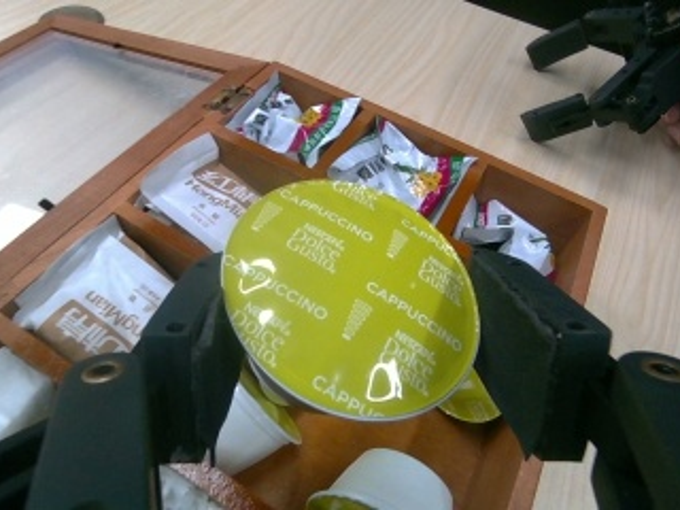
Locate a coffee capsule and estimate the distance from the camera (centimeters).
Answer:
(349, 296), 9.1 centimeters

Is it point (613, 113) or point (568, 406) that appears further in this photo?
point (613, 113)

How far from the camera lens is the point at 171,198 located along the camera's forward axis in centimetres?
20.1

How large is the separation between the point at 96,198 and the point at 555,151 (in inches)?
11.52

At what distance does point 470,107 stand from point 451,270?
28.3 cm

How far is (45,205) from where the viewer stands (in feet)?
0.626

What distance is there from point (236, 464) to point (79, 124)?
9.31 inches

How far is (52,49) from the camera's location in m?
0.313

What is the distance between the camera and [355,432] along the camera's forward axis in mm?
198

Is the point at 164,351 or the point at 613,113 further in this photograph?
the point at 613,113

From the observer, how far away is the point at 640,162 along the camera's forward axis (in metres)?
0.333

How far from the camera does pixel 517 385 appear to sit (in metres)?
0.082

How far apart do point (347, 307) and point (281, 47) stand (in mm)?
327

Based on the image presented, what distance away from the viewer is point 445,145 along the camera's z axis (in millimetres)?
240

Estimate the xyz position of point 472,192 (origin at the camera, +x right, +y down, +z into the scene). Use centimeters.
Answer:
(6.3, -3.0, 22.3)

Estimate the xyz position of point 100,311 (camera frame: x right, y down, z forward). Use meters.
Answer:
(-0.094, 0.022, 0.175)

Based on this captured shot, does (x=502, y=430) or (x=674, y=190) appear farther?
(x=674, y=190)

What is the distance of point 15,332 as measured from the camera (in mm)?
154
